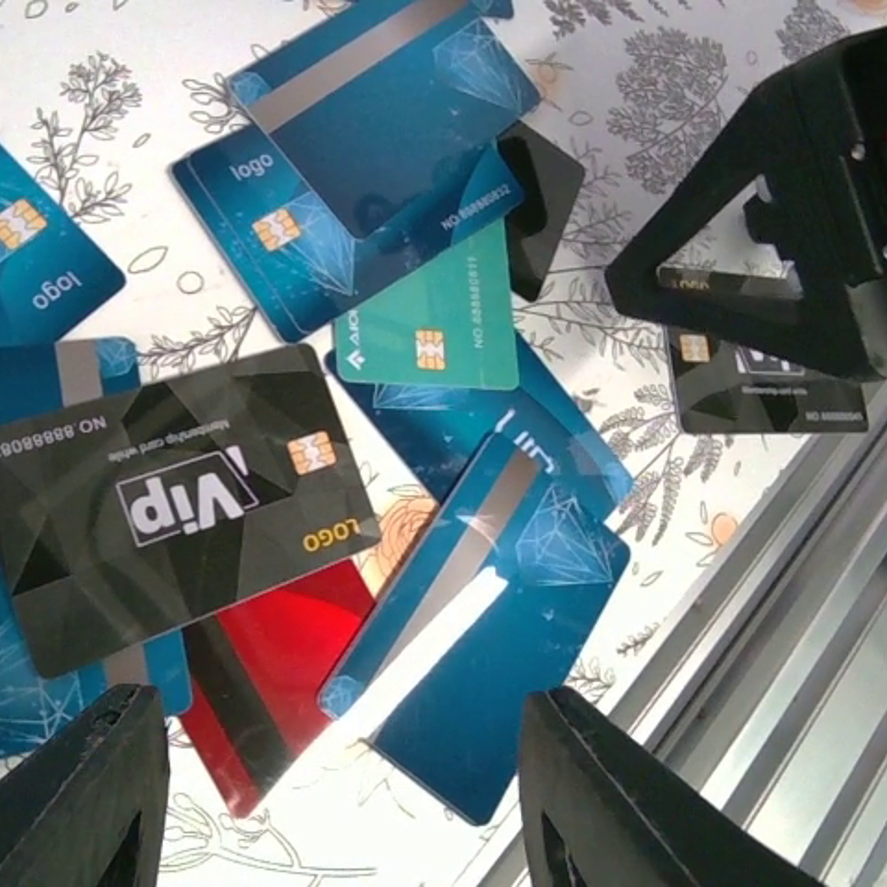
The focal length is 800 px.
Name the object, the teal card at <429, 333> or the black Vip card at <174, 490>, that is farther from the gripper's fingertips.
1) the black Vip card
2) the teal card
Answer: 2
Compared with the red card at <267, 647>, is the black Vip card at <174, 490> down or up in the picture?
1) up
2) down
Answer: 1
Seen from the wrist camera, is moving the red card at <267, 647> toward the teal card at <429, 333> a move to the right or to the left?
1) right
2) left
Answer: 1
